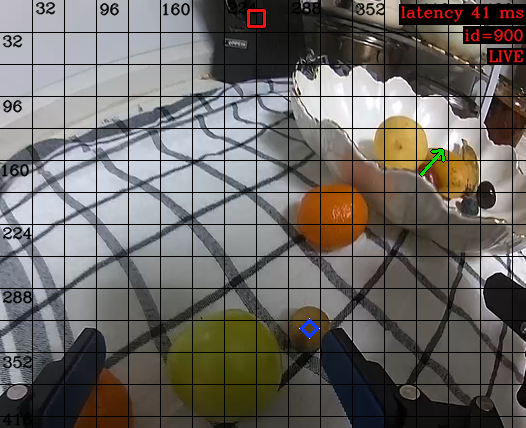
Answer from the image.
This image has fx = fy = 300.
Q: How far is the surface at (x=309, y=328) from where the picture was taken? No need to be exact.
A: 140 mm.
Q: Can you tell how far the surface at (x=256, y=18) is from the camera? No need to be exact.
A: 366 mm.
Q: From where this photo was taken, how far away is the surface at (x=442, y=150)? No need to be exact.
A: 265 mm.
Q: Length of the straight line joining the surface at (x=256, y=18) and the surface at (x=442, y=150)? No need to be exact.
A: 301 mm.
